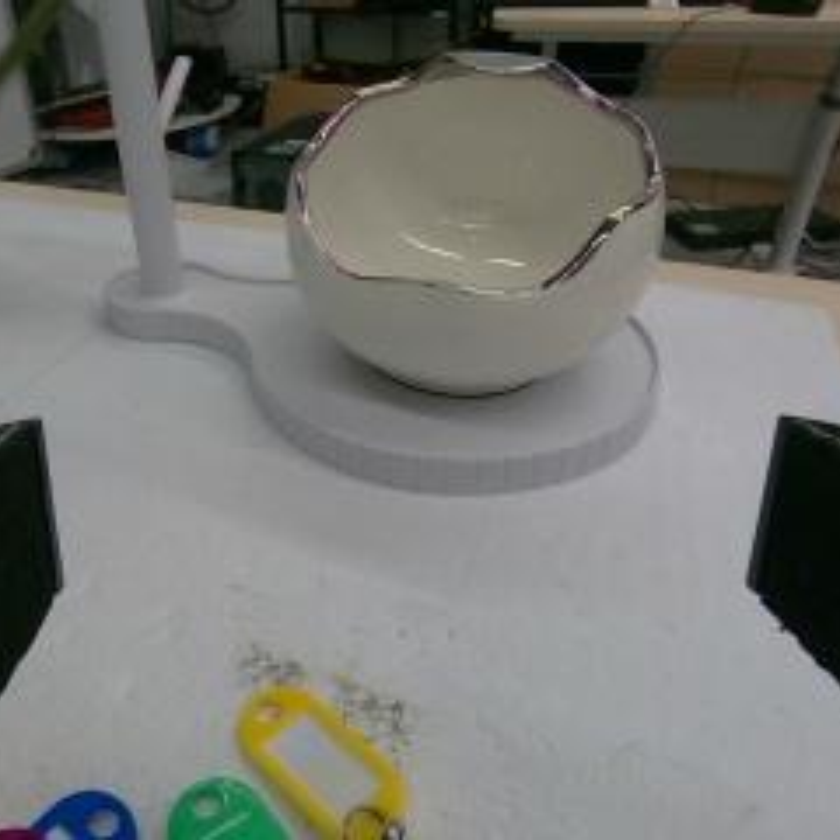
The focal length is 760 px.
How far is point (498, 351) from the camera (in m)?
0.248
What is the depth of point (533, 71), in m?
0.276
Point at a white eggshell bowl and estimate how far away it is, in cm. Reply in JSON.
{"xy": [474, 201], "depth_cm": 32.6}
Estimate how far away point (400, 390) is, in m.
0.291
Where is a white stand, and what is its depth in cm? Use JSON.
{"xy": [516, 442], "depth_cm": 26.4}
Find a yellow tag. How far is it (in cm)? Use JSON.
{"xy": [323, 764], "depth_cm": 17.9}
